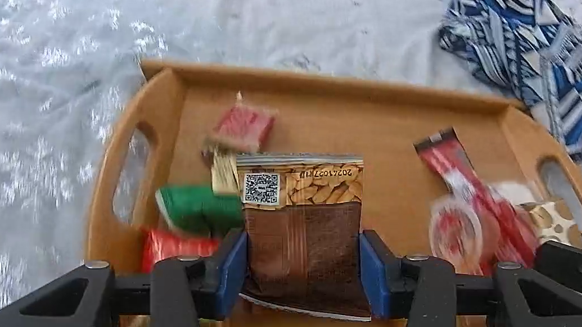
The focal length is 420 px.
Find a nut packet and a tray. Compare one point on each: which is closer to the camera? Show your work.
Nut packet: pixel (303, 227), depth: about 15.4 cm
Tray: pixel (522, 143), depth: about 35.9 cm
Depths: 15.4 < 35.9
Answer: nut packet
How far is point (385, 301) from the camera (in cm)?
9.7
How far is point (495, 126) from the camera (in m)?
0.39
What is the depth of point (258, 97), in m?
0.35
